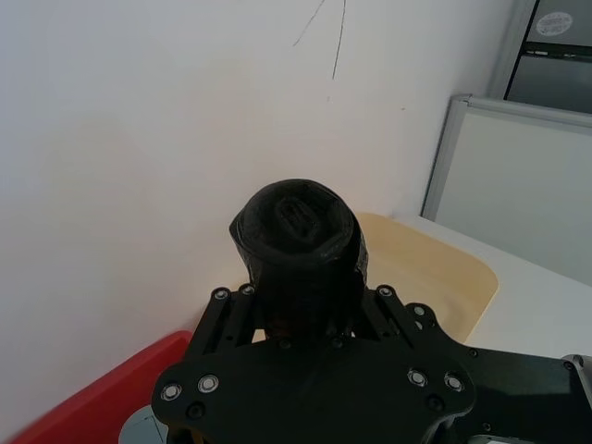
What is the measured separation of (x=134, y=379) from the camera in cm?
36.6

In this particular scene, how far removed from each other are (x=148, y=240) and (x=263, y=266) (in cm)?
25.1

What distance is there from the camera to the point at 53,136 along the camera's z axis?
9.57 inches

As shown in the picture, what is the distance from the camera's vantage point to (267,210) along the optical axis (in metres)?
0.130

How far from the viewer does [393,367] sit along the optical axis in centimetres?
11.7

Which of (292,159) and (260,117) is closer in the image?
(260,117)

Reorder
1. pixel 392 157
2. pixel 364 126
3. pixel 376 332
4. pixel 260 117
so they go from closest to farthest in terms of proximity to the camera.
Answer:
1. pixel 376 332
2. pixel 260 117
3. pixel 364 126
4. pixel 392 157

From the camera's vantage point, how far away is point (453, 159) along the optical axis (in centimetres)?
89.4

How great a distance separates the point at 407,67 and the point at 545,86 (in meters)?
0.690

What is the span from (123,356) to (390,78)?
516 mm

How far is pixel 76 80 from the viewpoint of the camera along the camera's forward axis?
239 millimetres

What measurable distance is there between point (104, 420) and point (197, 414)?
0.309 m

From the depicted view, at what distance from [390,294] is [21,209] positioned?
24.8cm

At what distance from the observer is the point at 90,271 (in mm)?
306

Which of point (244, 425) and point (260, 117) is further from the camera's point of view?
point (260, 117)

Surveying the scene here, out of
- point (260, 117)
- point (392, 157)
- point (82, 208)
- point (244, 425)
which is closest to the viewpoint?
point (244, 425)

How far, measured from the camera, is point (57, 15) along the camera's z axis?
0.709 ft

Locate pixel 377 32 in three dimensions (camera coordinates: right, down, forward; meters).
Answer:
(0.108, -0.249, 0.471)

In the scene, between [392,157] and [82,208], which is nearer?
[82,208]

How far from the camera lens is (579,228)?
79.9 cm

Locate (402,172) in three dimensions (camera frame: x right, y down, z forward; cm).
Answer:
(22.7, -10.8, 76.8)

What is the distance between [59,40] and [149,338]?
290 mm

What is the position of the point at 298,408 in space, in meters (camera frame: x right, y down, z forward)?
(0.001, 0.054, 0.105)
